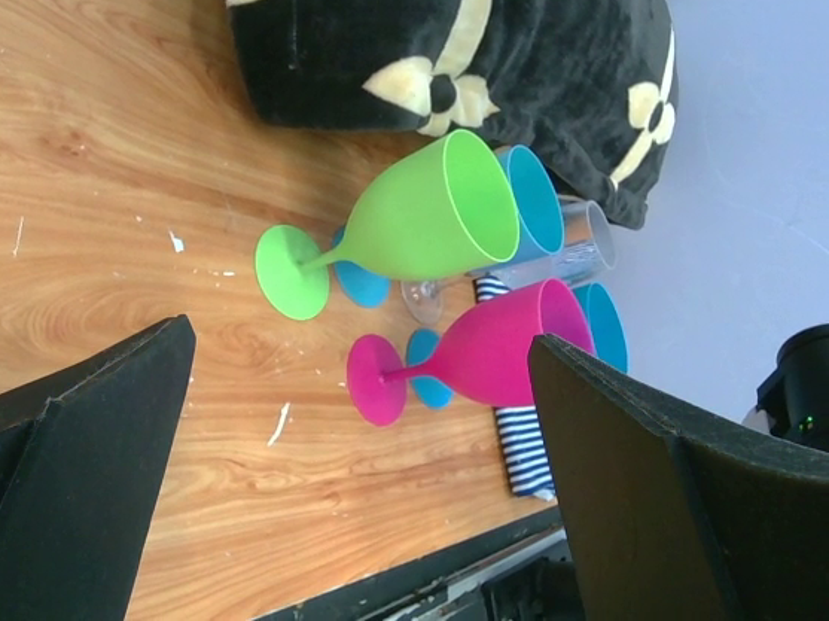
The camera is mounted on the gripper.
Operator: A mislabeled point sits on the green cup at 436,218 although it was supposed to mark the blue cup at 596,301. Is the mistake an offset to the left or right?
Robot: left
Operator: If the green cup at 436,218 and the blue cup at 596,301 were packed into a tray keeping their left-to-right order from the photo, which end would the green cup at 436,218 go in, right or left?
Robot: left
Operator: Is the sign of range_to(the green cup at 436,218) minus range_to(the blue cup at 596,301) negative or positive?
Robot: negative
